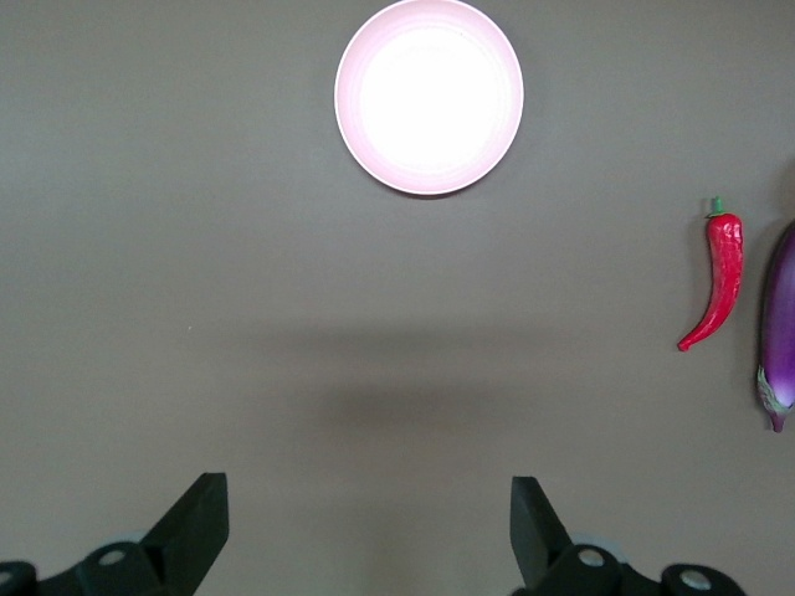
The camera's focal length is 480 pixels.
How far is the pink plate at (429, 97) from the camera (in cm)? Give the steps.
True size ≈ 19.9 cm
Edge pixels: (334, 98), (523, 98)
Size in pixels = 523 − 334 = 189 px
Depth = focal length × true size ÷ size in pixels = 480 × 19.9 ÷ 189 = 50.5 cm
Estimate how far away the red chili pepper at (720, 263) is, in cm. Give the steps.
True size ≈ 14.2 cm
Edge pixels: (704, 339), (731, 214)
Size in pixels = √((731 − 704)² + (339 − 214)²) = 128 px
Depth = focal length × true size ÷ size in pixels = 480 × 14.2 ÷ 128 = 53.2 cm
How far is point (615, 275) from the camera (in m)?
0.55
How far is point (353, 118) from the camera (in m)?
0.52
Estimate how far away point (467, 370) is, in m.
0.57
